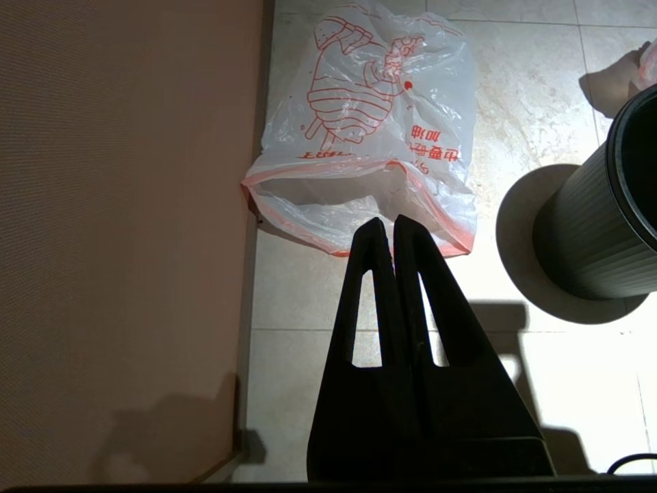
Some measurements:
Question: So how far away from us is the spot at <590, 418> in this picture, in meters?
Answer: 0.657

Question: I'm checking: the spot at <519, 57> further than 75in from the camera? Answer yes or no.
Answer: no

